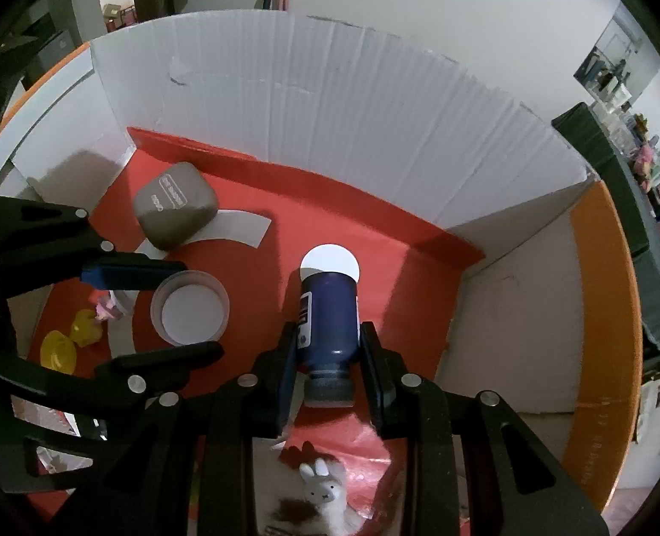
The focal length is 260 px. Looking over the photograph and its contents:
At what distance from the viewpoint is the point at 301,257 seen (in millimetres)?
130

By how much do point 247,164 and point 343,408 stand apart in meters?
0.130

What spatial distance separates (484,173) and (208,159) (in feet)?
0.453

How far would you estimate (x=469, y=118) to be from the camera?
0.071 m

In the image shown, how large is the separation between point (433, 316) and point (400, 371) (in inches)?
2.23

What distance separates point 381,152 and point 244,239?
0.079 meters

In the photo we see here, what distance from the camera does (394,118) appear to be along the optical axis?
0.272 feet

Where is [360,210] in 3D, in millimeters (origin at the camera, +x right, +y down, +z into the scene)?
(16, -29, 132)

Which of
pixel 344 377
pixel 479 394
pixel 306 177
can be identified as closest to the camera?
pixel 479 394

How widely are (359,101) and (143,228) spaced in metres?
0.123

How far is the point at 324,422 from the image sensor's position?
0.348 feet

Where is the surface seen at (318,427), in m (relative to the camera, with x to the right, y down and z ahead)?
(-0.005, 0.074, 0.105)

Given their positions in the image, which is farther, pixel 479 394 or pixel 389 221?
pixel 389 221

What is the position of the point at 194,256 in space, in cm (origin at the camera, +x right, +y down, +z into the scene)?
(-7.1, -0.6, 12.5)

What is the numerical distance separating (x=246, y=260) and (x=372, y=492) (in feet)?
0.446

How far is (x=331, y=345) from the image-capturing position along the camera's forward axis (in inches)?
3.64

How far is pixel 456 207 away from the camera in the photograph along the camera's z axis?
10.8 centimetres

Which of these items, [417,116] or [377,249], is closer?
[417,116]

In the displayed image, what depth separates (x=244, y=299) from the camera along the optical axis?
12.1 cm

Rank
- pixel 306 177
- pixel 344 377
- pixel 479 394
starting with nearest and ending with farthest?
pixel 479 394
pixel 344 377
pixel 306 177

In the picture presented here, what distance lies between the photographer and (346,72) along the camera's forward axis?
7.1 centimetres

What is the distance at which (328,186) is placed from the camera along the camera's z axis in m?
0.125

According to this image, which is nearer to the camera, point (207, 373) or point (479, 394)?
point (479, 394)
